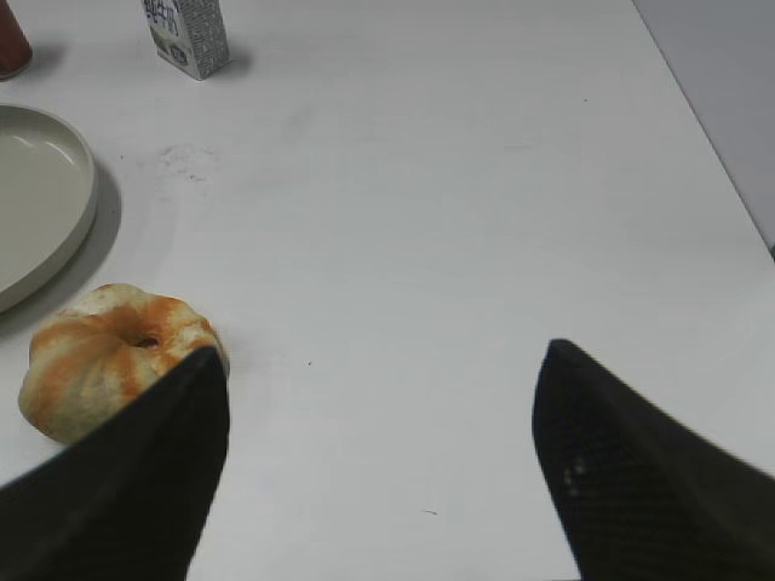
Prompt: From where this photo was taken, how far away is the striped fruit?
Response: I'd say 326 millimetres.

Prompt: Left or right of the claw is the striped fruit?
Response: For the striped fruit, it's left.

